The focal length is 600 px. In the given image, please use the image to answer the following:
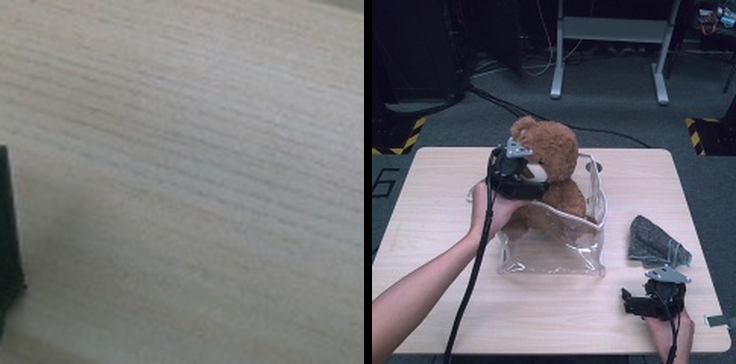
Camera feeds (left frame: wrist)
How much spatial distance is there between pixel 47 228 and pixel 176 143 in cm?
2.7

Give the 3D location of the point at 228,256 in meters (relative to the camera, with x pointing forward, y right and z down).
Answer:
(0.102, 0.008, 0.012)

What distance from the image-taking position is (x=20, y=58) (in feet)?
0.40

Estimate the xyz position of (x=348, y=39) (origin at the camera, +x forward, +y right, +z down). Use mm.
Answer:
(117, 34, -29)

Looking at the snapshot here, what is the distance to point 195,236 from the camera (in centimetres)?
10.4

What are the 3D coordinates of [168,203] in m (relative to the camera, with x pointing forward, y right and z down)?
(0.107, -0.002, 0.004)

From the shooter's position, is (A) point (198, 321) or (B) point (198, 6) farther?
(B) point (198, 6)

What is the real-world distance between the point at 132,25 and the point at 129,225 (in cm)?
4.3

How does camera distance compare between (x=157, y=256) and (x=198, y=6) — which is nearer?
(x=157, y=256)

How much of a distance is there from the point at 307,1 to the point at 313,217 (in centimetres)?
4.8

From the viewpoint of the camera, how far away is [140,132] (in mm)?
113

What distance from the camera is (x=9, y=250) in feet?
0.29

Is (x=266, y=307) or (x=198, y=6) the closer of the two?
(x=266, y=307)

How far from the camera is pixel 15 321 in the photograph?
0.10m

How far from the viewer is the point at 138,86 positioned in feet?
0.38

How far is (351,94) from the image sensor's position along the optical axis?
112 millimetres

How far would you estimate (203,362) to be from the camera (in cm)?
9.6

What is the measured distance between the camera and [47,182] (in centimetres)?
11.0

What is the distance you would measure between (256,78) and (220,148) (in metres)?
0.02
